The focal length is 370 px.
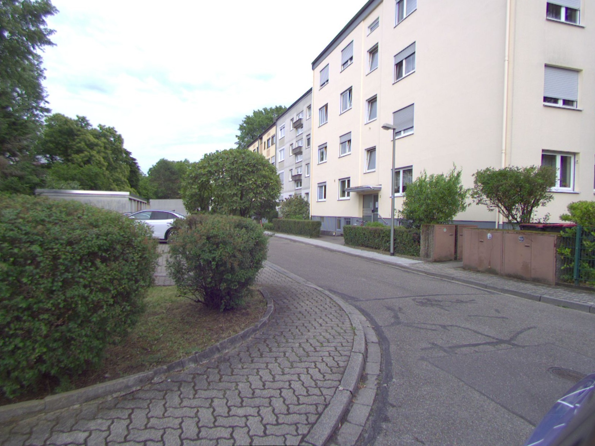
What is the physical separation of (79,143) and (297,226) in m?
35.6

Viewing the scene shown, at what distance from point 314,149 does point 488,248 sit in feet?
68.1

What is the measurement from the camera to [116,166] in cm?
5161

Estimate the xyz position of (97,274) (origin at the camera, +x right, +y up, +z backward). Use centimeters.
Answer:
(-486, -120, -865)

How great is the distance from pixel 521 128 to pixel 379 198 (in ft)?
27.1

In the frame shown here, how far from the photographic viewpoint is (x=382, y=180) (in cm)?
1990

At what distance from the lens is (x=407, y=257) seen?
42.0ft

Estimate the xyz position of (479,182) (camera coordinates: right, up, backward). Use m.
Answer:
(4.93, 1.07, -10.39)

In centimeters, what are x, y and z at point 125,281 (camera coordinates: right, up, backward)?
(-365, -121, -762)

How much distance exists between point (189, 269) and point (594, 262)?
914 centimetres

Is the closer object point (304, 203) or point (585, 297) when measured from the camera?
point (585, 297)

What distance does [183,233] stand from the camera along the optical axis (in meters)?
4.47

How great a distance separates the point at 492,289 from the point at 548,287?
3.26ft

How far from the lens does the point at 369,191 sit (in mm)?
21066

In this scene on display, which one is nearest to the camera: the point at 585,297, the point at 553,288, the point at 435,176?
the point at 585,297

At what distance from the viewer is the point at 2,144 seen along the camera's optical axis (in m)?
19.0

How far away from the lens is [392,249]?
13475mm

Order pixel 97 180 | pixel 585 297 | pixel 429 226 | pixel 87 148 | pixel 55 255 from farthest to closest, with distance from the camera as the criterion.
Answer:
pixel 87 148 > pixel 97 180 > pixel 429 226 > pixel 585 297 > pixel 55 255

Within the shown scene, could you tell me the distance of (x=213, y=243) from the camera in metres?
4.43

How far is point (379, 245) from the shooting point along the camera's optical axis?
1466cm

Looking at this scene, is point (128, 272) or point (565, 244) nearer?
point (565, 244)

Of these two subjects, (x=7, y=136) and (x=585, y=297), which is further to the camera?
(x=7, y=136)

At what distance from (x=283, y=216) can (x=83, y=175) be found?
2423cm
